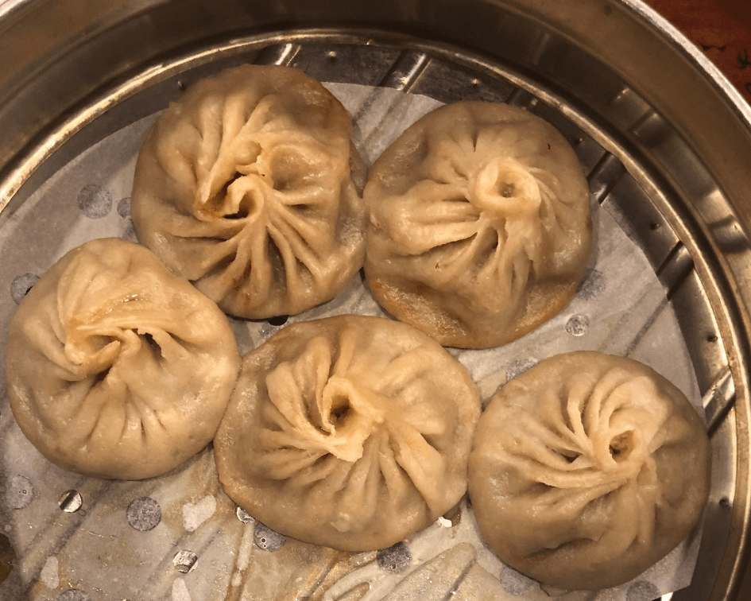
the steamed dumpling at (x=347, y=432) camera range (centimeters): 22.1
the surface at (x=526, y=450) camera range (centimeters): 23.5
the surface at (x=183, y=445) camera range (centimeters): 23.8
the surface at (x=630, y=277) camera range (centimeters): 26.0
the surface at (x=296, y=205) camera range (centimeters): 24.4
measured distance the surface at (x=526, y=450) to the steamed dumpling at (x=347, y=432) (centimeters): 4.3
